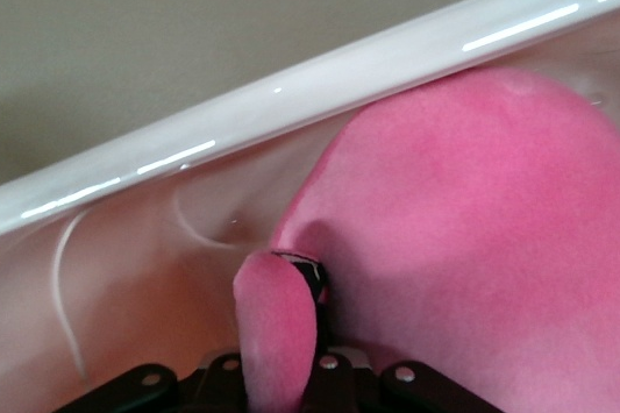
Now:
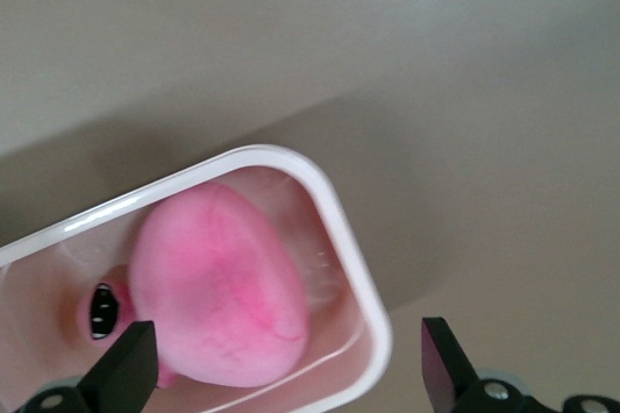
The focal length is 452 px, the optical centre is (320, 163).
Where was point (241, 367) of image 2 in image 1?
out of view
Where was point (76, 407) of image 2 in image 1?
on the gripper
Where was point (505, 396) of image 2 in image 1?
on the gripper
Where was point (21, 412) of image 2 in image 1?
on the gripper
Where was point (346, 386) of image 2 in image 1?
out of view
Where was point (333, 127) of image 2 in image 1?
out of view
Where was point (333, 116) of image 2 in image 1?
out of view
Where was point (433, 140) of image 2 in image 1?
out of view
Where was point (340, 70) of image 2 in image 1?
out of view
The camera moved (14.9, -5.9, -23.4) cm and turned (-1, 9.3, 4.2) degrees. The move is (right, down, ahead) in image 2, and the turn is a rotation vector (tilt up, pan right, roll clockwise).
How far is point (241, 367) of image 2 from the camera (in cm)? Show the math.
Same point in image 1: out of view, so can't triangulate
Depth by eye ≈ 36.3 cm
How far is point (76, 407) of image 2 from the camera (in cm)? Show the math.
Same point in image 1: it moves with the camera, so can't triangulate
Depth by eye ≈ 10.1 cm
